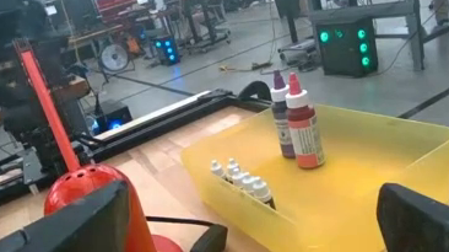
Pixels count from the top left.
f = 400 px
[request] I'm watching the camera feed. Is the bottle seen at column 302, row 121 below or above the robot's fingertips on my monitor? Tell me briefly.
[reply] The bottle seen at column 302, row 121 appears above the robot's fingertips in the frame.
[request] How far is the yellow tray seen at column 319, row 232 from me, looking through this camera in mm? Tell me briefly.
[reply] 299 mm or so.
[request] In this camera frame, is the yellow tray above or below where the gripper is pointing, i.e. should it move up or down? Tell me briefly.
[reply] Down, in the image.
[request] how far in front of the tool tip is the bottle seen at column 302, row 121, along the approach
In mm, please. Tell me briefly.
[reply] Roughly 365 mm.
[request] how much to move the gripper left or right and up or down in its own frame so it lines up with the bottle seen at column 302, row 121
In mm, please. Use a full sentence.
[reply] It's 91 mm right and 89 mm down in the gripper's frame.
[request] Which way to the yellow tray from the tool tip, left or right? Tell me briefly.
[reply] The answer is right.
